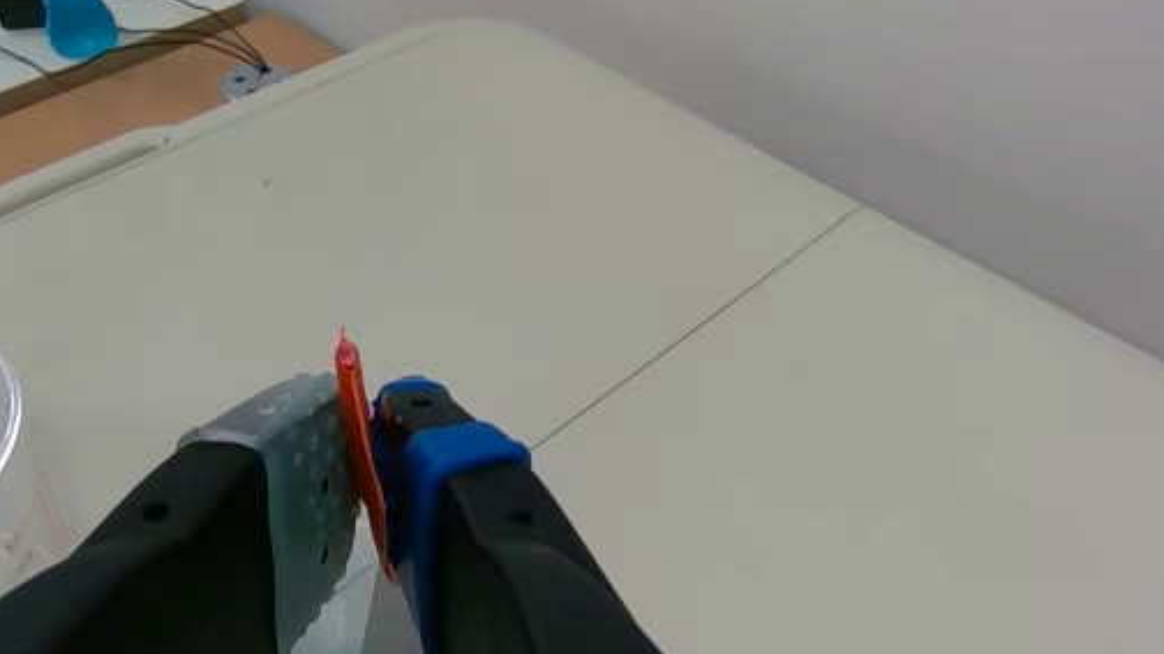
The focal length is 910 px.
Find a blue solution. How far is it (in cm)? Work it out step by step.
Position in the image: (81, 26)
Endpoints: (48, 18), (102, 0)
Size in the image = √((102 − 48)² + (18 − 0)²) = 57 px
Actual size ≈ 5.8 cm
Distance = focal length × actual size ÷ size in the image = 910 × 5.8 ÷ 57 = 92.6 cm
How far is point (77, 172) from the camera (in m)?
0.454
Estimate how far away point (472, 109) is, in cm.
47.5
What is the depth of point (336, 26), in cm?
92.8
